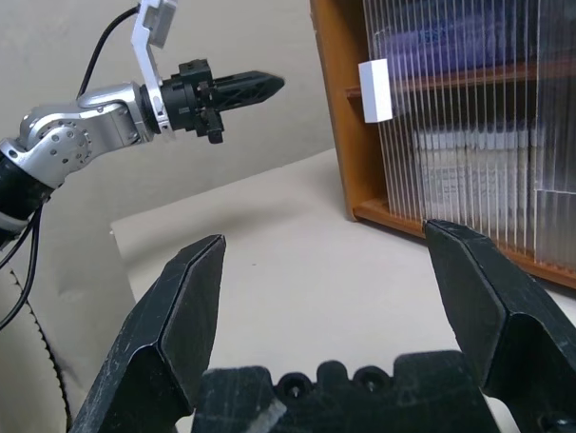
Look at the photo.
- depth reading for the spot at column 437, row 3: 11.8 inches.
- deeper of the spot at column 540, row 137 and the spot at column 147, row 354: The spot at column 540, row 137.
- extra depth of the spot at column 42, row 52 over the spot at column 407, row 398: 28.7 inches.
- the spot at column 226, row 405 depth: 2.3 inches.
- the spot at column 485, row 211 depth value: 12.7 inches.
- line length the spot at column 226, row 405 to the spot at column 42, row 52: 38.3 inches.
